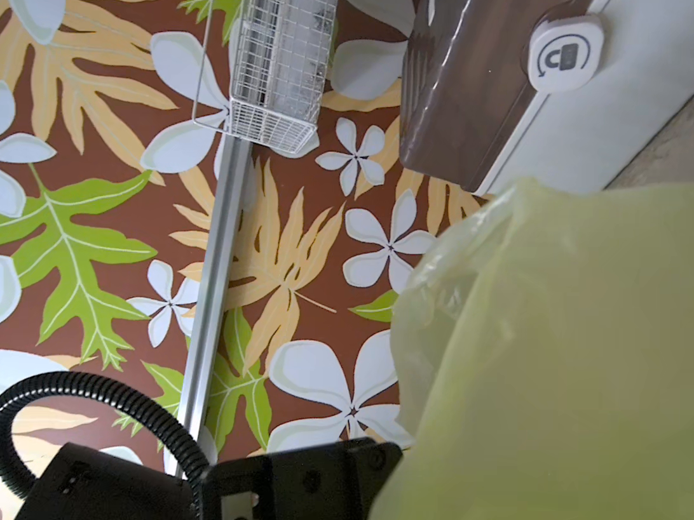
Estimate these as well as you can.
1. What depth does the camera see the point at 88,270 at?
Maybe 0.579 m.
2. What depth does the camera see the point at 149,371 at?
Maybe 0.586 m.
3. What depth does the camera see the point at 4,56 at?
Maybe 0.571 m.
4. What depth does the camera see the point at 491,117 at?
Maybe 0.371 m.
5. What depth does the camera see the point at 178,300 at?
Maybe 0.589 m.
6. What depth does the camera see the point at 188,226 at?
Maybe 0.591 m.
